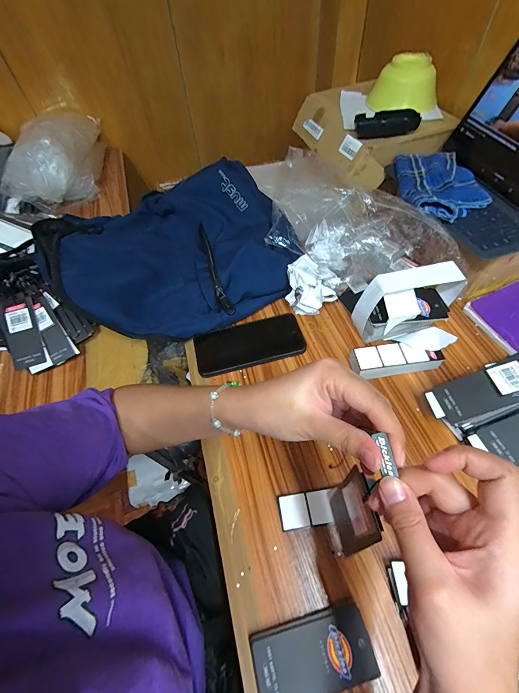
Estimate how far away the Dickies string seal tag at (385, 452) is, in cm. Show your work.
Edges: (379, 432), (390, 477)
True size ≈ 2.8 cm
Size in the image = sqrt((390 - 379)^2 + (477 - 432)^2) = 46 px
Focal length ≈ 300 px
Depth = focal length * true size / size in the image = 300 * 2.8 / 46 = 18.3 cm
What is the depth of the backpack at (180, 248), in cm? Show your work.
Edges: (44, 280), (272, 202)
True size ≈ 43.2 cm
Size in the image = sqrt((272 - 44)^2 + (280 - 202)^2) = 241 px
Depth = focal length * true size / size in the image = 300 * 43.2 / 241 = 53.8 cm
